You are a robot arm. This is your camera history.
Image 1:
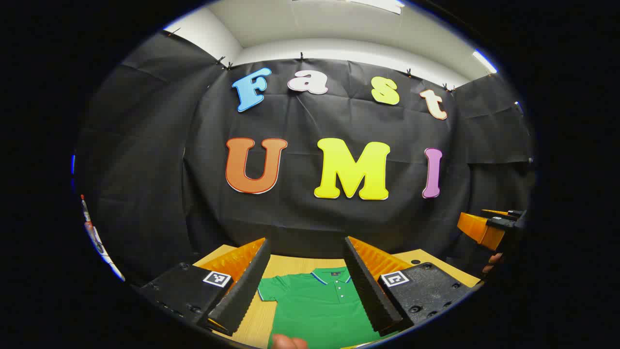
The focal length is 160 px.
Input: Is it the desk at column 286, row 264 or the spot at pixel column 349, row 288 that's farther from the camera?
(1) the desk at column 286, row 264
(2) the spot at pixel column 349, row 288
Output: 1
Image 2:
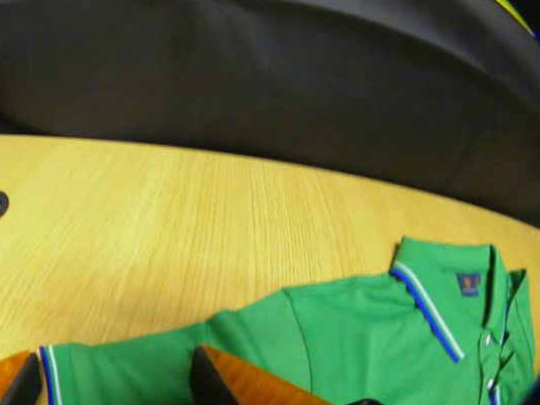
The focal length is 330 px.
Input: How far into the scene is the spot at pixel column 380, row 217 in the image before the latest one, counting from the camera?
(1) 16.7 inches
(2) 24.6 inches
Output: 2
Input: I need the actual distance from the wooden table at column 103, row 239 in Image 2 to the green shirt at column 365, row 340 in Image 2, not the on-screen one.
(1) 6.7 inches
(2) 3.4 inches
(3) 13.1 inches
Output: 1
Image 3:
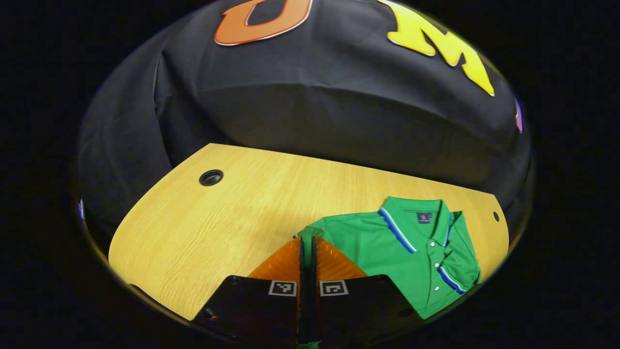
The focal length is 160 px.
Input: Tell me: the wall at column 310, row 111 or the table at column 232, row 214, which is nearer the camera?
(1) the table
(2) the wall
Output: 1
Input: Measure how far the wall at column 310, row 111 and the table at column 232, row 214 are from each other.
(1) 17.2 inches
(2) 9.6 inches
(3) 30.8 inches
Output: 2
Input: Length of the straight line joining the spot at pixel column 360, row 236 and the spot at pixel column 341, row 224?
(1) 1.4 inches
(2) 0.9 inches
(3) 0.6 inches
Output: 1
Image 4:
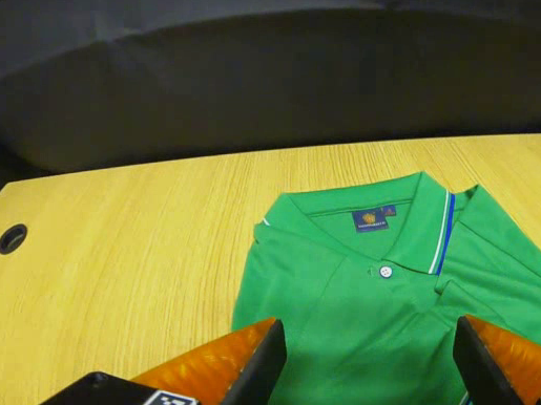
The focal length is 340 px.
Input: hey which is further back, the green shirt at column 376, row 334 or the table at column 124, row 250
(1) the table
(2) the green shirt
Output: 1
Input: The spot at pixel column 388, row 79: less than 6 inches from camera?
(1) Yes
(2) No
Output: 2
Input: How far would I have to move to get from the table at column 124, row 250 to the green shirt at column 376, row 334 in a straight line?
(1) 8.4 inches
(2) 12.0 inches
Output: 1
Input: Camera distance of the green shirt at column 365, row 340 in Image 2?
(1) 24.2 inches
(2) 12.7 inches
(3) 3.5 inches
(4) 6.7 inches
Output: 4
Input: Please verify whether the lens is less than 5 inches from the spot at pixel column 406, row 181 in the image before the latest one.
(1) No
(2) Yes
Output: 1
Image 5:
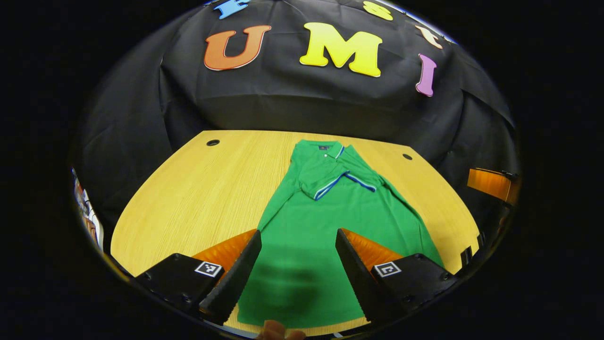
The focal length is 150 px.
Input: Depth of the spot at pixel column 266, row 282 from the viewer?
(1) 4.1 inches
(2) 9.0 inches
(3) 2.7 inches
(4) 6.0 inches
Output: 4
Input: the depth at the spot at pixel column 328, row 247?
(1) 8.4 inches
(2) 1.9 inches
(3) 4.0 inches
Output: 1
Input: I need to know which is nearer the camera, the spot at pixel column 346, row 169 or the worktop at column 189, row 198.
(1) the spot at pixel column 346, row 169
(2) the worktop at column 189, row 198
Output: 2
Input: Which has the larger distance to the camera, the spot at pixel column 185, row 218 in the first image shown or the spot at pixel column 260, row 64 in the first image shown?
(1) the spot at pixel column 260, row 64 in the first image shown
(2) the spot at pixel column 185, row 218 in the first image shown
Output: 1
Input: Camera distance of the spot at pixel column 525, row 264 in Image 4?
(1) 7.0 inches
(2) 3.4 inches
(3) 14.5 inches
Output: 1
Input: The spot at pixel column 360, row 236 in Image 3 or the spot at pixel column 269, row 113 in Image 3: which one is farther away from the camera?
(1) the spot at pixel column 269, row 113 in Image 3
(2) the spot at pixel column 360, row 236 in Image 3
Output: 1
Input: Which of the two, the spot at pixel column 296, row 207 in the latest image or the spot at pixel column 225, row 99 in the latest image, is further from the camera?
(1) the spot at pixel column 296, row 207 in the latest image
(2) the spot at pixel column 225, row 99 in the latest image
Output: 2
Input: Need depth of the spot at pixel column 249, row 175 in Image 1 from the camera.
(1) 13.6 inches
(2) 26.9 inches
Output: 2
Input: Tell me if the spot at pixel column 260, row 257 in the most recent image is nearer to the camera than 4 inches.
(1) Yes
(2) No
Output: 2
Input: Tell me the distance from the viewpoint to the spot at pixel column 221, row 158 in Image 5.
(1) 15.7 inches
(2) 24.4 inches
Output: 1
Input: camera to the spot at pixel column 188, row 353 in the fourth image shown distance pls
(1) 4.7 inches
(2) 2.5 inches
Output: 1
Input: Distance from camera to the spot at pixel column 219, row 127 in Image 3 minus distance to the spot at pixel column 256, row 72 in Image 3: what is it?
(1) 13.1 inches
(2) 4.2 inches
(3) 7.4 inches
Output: 2
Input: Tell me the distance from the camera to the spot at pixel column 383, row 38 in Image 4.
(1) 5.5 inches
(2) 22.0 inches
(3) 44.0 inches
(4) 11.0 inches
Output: 4
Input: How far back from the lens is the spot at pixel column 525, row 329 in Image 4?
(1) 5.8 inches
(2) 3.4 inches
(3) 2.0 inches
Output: 1
